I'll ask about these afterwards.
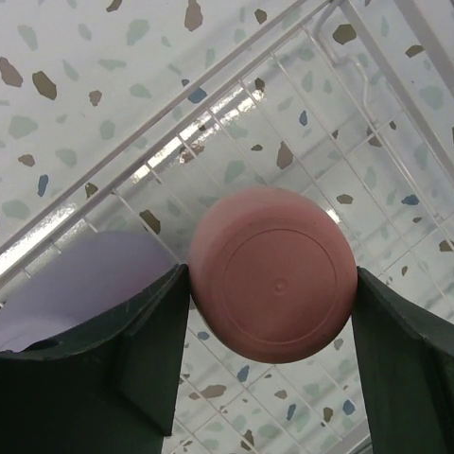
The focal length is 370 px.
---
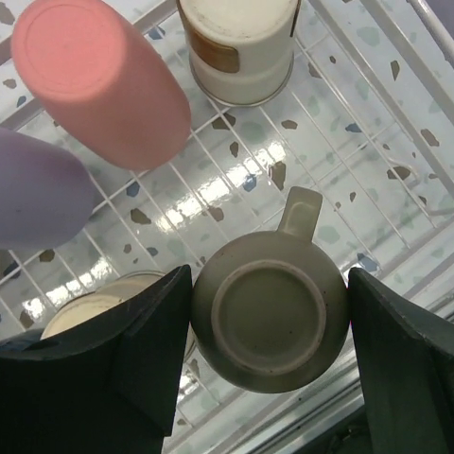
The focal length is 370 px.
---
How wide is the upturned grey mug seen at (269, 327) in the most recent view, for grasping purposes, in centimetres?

5.7 centimetres

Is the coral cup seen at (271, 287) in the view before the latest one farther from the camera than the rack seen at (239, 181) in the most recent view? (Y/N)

N

